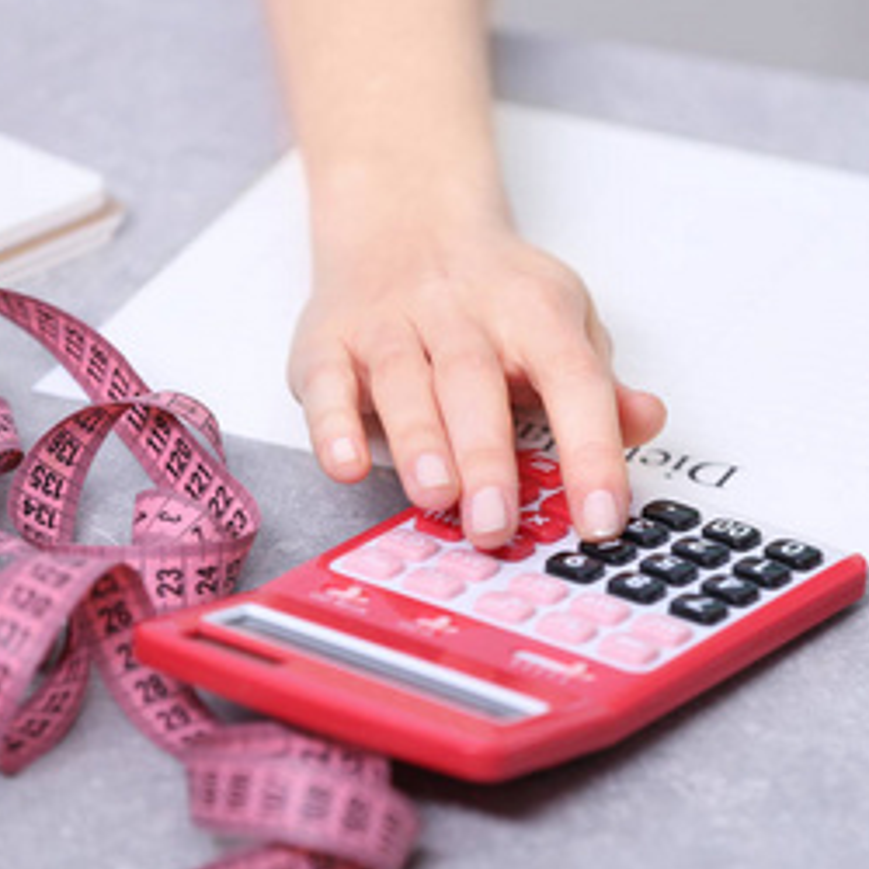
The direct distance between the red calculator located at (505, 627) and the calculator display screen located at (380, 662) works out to 3 centimetres.
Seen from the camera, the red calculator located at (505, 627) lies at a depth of 57 centimetres.
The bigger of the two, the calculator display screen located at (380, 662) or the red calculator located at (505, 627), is the red calculator.
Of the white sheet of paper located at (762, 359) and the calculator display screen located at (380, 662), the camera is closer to the calculator display screen.
